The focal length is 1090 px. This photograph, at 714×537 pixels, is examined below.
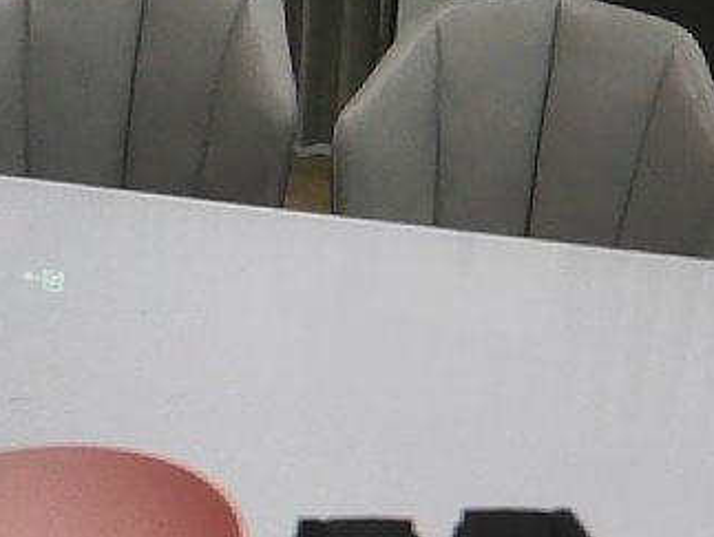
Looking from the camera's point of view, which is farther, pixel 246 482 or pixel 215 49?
pixel 215 49

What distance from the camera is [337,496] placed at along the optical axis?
19.94 inches

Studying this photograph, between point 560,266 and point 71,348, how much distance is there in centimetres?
38.2

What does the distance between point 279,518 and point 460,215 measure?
0.895 meters

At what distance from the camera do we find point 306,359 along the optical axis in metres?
0.648

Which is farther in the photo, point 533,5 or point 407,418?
point 533,5

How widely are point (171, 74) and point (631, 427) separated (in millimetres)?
978

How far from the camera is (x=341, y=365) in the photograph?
0.645 metres

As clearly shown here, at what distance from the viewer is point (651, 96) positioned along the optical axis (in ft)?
4.184

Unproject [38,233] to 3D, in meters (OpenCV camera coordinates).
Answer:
(-0.237, -0.026, 0.829)

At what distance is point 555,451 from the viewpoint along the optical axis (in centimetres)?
56.1

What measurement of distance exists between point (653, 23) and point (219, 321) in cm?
83.6

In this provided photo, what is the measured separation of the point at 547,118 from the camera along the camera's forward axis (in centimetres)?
133.8

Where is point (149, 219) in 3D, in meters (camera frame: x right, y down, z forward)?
(-0.166, -0.039, 0.881)

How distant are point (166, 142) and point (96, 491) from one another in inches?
41.48

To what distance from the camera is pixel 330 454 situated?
545mm

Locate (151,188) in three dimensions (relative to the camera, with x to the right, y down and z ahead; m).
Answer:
(-0.270, -0.104, 1.452)

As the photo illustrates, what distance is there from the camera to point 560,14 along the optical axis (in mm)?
1350

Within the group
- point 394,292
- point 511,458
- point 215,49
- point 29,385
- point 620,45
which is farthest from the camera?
point 215,49

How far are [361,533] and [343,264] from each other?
69.9 cm

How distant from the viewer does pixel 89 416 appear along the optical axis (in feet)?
1.860

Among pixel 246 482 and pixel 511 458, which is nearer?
pixel 246 482

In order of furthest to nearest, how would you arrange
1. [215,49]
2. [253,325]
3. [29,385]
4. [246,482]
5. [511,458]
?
[215,49], [253,325], [29,385], [511,458], [246,482]
